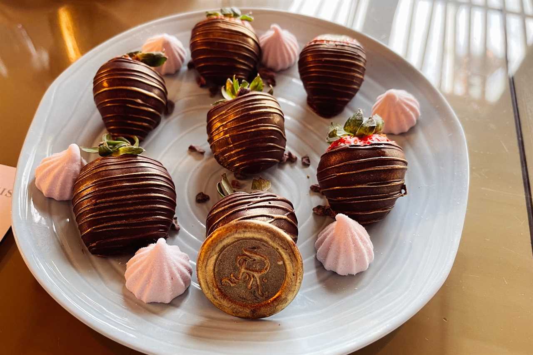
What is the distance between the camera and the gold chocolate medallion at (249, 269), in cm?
25.8 cm

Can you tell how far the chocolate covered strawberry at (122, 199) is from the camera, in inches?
11.0 in

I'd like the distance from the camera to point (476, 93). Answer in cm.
38.8 cm

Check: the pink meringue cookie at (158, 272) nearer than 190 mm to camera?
no

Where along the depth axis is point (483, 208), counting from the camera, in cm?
32.9 cm

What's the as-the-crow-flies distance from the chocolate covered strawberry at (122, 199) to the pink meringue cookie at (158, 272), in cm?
3.6 cm

